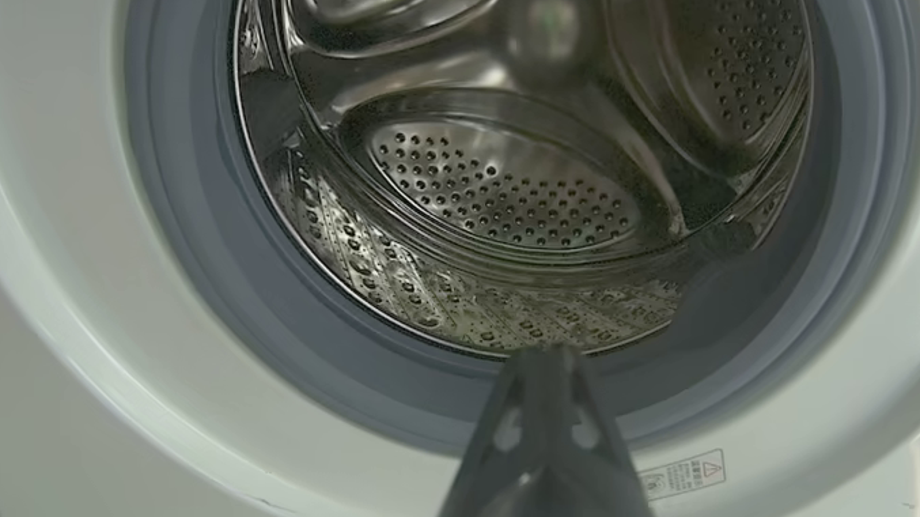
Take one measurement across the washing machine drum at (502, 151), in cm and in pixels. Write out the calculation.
True span ≈ 34.3 cm
Edges: (135, 151), (909, 151)
Apparent span = 909 - 135 = 774 px
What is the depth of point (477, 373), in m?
0.43
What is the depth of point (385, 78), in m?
0.65
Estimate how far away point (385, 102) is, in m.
0.66
